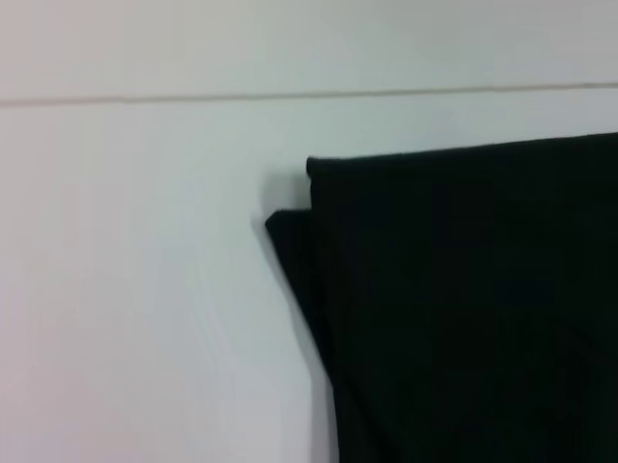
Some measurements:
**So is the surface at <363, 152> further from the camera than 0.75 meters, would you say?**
No

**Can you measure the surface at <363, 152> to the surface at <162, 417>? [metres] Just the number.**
0.175

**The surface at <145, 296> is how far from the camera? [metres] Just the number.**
0.241

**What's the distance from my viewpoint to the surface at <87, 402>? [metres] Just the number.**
0.212

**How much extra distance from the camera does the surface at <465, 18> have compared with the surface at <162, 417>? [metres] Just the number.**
0.211

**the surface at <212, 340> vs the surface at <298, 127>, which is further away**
surface at <298, 127>

